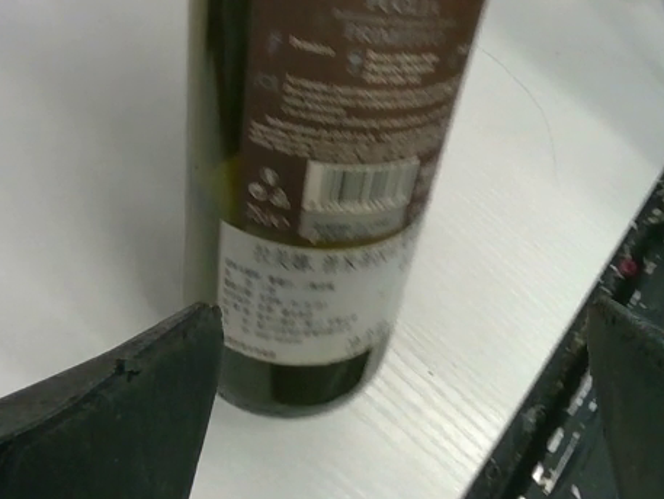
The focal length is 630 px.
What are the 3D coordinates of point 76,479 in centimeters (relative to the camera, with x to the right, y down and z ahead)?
(-3.3, 3.0, 8.8)

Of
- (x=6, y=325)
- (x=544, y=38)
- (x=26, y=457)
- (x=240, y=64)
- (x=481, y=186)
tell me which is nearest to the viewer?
(x=26, y=457)

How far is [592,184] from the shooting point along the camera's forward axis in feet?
1.023

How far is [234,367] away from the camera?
0.194 m

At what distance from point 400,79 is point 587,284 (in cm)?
20.4

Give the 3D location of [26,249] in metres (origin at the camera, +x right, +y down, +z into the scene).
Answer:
(-0.115, 0.000, 0.255)

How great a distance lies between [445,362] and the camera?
27.6cm

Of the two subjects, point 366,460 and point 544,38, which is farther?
point 544,38

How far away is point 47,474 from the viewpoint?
0.268 ft

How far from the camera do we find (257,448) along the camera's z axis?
254mm

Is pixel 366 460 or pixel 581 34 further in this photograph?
pixel 581 34

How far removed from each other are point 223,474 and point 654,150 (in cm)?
27.1

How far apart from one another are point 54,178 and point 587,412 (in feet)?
0.827

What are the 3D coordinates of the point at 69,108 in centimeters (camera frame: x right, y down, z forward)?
(-10.6, -5.8, 27.0)

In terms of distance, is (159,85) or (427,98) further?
(159,85)

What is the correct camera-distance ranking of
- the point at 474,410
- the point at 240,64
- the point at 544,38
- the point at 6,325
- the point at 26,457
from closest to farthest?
the point at 26,457 < the point at 240,64 < the point at 6,325 < the point at 474,410 < the point at 544,38

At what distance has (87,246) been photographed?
25.9cm

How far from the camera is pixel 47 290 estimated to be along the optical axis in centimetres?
25.3

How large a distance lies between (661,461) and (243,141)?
10.9 cm

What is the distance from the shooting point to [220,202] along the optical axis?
0.542ft

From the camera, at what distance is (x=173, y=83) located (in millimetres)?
281

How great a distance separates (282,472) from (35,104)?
178 millimetres

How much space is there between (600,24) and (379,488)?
0.894 ft
